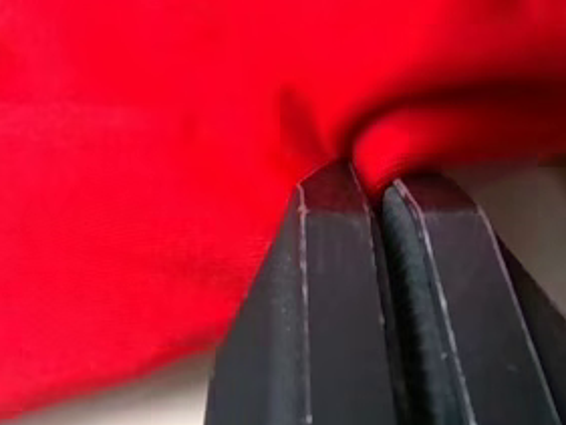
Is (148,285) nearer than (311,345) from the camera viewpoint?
No

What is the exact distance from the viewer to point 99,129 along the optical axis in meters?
0.134

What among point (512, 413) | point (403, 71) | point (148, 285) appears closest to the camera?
point (512, 413)

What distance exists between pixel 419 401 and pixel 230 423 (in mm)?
16

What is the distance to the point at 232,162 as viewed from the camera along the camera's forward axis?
0.370 ft

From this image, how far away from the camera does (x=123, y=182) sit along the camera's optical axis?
12.7cm

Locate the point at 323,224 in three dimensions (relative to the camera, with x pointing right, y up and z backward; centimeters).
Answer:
(0.4, -0.1, -7.4)

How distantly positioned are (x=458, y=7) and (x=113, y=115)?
0.070 meters

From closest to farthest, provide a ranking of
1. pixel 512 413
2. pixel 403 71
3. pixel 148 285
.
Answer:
pixel 512 413 → pixel 403 71 → pixel 148 285

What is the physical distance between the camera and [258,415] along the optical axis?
61mm

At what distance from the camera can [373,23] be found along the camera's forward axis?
0.292 ft

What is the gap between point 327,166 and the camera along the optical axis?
3.40 inches

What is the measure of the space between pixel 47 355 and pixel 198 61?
0.051 metres

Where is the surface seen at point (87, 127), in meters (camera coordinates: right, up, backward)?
(-0.034, 0.015, -0.136)

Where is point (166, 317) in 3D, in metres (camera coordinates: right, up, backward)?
(-0.016, -0.014, -0.114)

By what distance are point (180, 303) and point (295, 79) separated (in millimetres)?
37

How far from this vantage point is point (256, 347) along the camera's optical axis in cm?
6.7

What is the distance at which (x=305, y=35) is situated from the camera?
0.316 feet

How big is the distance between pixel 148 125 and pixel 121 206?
0.014m

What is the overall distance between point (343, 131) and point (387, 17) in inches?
0.55

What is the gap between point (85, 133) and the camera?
136 mm

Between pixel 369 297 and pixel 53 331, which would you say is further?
pixel 53 331

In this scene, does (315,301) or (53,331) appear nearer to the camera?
(315,301)
